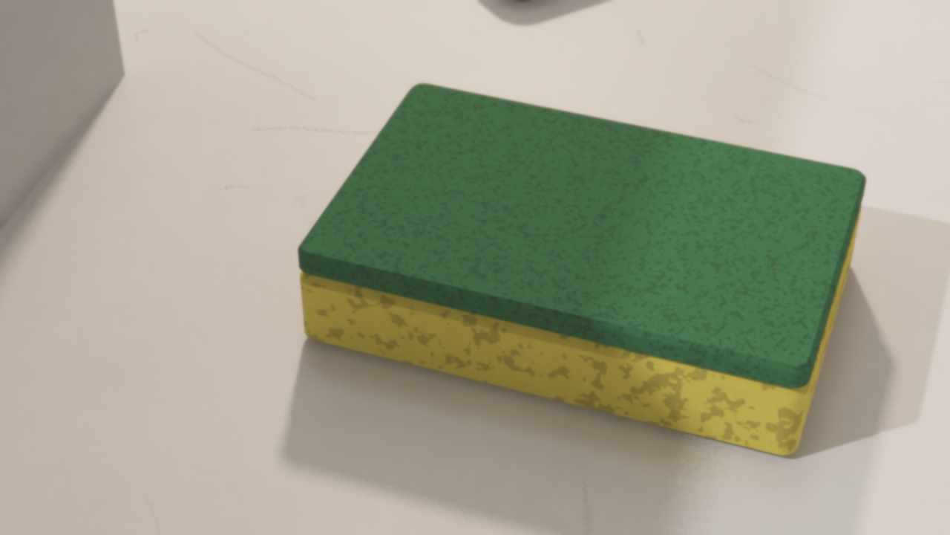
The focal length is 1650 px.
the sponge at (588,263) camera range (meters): 0.336
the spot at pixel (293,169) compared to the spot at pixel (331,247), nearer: spot at pixel (331,247)
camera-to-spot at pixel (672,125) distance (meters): 0.419
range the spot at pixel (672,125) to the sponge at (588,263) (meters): 0.094
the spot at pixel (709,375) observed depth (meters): 0.321
